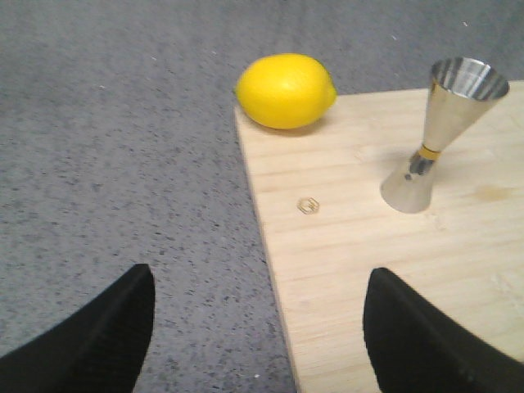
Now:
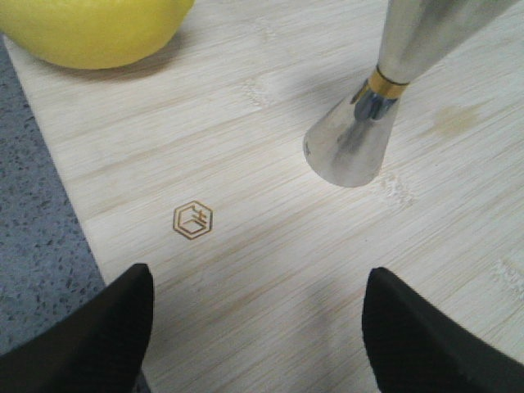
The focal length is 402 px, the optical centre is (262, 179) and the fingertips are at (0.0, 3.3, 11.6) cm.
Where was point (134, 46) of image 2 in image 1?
[298, 119]
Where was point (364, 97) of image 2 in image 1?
[416, 158]
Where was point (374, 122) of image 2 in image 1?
[420, 174]
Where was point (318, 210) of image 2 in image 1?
[380, 218]
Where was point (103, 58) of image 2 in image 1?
[282, 123]
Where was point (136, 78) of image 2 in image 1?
[295, 136]
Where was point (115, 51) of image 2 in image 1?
[288, 120]
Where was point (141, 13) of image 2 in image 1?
[307, 103]
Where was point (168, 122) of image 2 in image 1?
[306, 159]
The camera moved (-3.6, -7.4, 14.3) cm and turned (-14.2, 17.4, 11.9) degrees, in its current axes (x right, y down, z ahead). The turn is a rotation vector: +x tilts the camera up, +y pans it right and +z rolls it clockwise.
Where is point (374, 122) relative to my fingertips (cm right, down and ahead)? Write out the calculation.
Same point in image 1: (420, 174)
Lens distortion: small
Corrected for the turn = (420, 174) rotated by (14.2, -17.4, -11.9) degrees = (280, 56)
Parallax in x = 280 - 374 = -94 px
Pixels from centre = 280 - 262 = 18 px
Depth = (focal length * move right - pixels from centre * move ahead) / parallax = (402 * (-3.6) - 18 * 14.3) / (-94) = (-1447.2 - 257.4) / (-94) = -1704.6 / (-94) = 18.1 cm
Right of the camera = (x - centre x) * depth / focal length = (374 - 262) * 18.1 / 402 = 5.0 cm
Down from the camera = (y - centre y) * depth / focal length = (122 - 179) * 18.1 / 402 = -2.6 cm
From the fingertips = (right, down, depth) - fingertips = (5.0, -2.6, 18.1) - (0.0, 3.3, 11.6) = (5.0, -5.9, 6.5) cm
If I closed now, would that point be between the fingertips? no
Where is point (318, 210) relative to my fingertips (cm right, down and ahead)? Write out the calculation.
Same point in image 1: (380, 218)
Lens distortion: small
Corrected for the turn = (380, 218) rotated by (14.2, -17.4, -11.9) degrees = (251, 106)
Parallax in y = 106 - 210 = -104 px
Pixels from centre = 106 - 179 = -73 px
Depth = (focal length * move down - pixels from centre * move ahead) / parallax = (402 * (-7.4) - (-73) * 14.3) / (-104) = (-2974.8 - (-1043.9)) / (-104) = -1930.9 / (-104) = 18.6 cm
Right of the camera = (x - centre x) * depth / focal length = (318 - 262) * 18.6 / 402 = 2.6 cm
Down from the camera = (y - centre y) * depth / focal length = (210 - 179) * 18.6 / 402 = 1.4 cm
From the fingertips = (right, down, depth) - fingertips = (2.6, 1.4, 18.6) - (0.0, 3.3, 11.6) = (2.6, -1.9, 7.0) cm
If I closed now, would that point be between the fingertips? no
